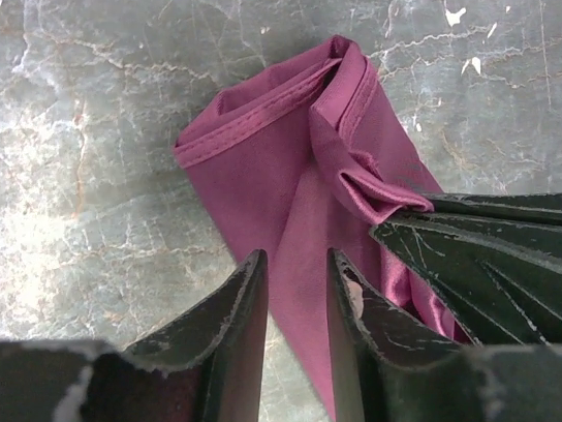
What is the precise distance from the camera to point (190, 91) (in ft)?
0.554

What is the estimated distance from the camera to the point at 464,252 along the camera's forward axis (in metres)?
0.133

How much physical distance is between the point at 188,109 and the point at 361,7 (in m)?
0.083

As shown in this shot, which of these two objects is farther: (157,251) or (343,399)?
(157,251)

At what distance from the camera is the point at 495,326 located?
0.448 ft

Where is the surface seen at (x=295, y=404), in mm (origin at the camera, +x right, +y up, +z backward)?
(7, -93, -216)

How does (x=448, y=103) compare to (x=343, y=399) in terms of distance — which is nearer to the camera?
(x=343, y=399)

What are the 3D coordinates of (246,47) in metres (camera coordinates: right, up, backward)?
(-0.013, 0.063, -0.172)

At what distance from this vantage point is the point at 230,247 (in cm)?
18.5

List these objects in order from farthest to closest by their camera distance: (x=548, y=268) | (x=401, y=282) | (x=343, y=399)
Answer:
(x=401, y=282)
(x=548, y=268)
(x=343, y=399)

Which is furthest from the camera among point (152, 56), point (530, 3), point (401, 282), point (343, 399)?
point (530, 3)

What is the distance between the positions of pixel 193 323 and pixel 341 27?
0.141 meters

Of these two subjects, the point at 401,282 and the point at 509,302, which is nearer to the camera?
the point at 509,302

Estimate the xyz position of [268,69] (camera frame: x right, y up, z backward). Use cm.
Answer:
(-0.5, 5.5, -17.3)

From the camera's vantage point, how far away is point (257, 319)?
106mm

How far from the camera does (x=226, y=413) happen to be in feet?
0.216

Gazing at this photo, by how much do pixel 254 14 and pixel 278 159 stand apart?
0.184ft

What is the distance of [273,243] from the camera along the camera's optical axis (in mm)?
183

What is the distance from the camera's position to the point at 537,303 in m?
0.121

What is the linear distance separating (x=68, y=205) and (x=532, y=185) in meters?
0.223

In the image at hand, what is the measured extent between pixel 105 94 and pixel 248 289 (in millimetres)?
97

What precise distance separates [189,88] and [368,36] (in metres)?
0.078

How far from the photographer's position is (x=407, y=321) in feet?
0.285
